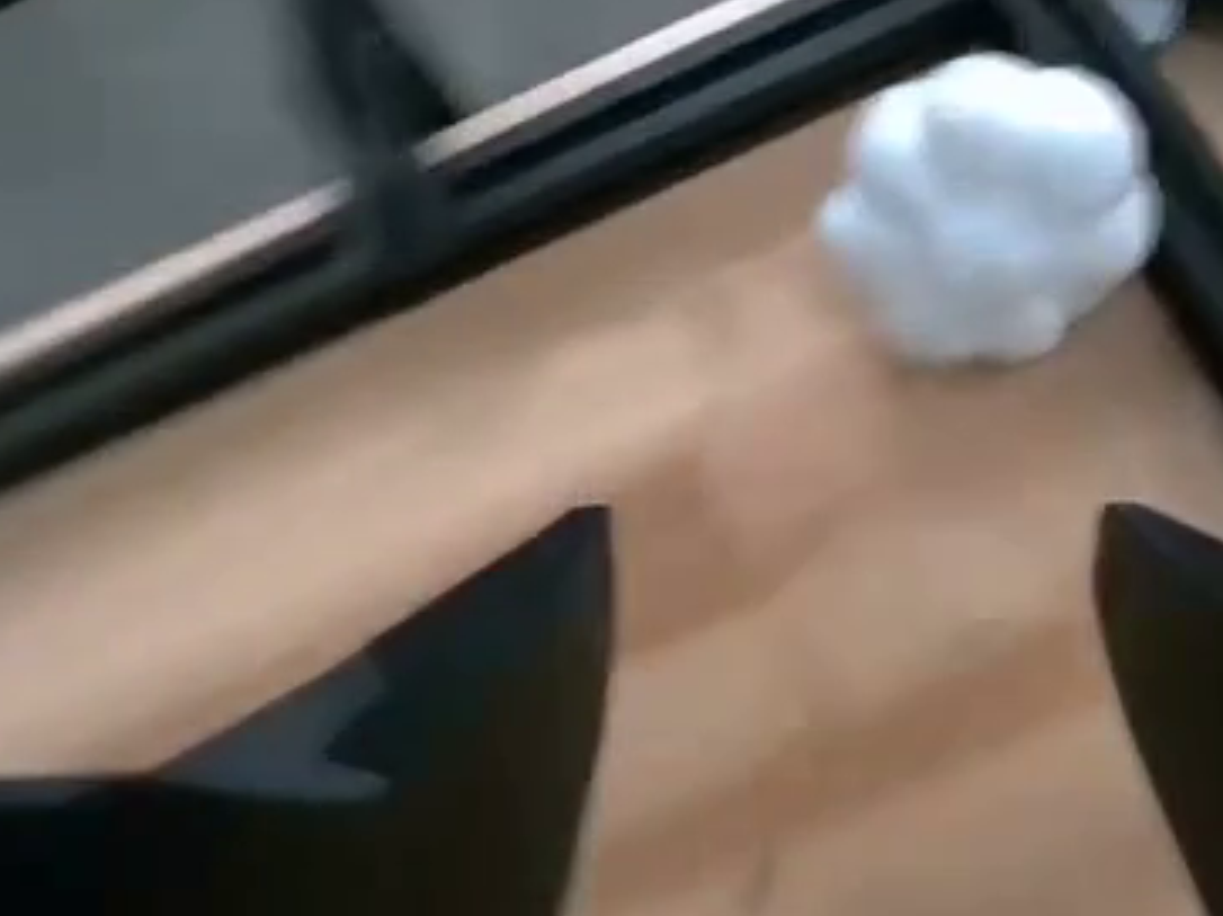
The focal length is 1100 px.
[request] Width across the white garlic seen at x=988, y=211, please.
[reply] around 5.9 centimetres
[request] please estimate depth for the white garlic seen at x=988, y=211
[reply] around 19.4 centimetres
